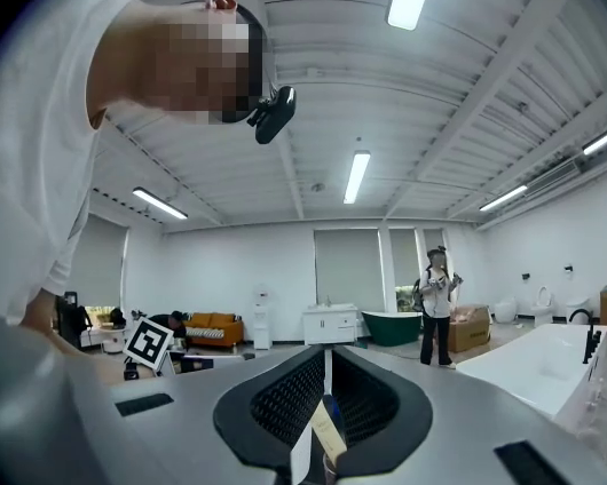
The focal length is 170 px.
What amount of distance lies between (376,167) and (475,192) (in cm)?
235.9

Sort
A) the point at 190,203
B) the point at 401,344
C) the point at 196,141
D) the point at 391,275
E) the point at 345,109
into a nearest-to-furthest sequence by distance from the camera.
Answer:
the point at 345,109, the point at 196,141, the point at 401,344, the point at 190,203, the point at 391,275

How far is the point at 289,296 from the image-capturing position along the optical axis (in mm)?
3575

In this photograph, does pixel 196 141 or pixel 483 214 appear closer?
pixel 196 141

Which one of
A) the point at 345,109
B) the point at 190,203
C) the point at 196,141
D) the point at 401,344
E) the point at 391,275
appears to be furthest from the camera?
the point at 391,275

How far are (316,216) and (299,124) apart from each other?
7.126 feet

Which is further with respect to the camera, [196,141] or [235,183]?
[235,183]

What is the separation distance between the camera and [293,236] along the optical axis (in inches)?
154.67

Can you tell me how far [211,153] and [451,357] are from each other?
4.383 meters

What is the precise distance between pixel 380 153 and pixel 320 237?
223.2 centimetres

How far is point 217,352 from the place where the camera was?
2.657m

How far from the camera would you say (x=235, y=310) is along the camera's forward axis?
140.53 inches

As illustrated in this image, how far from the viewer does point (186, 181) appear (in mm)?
2609

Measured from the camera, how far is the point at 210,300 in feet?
12.030

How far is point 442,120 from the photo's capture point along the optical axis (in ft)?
4.583

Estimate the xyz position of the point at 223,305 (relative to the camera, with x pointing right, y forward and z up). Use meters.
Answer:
(-1.813, 3.613, -1.382)

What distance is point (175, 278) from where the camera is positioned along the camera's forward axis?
386.3cm

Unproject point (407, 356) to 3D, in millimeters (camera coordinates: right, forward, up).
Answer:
(1568, 2034, -1758)

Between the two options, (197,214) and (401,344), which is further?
(197,214)

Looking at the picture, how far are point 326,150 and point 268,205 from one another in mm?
1809

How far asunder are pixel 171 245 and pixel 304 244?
3.521 meters

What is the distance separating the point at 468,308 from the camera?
198.8 centimetres

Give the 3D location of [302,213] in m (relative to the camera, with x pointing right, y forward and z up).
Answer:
(-0.018, 3.572, 0.603)
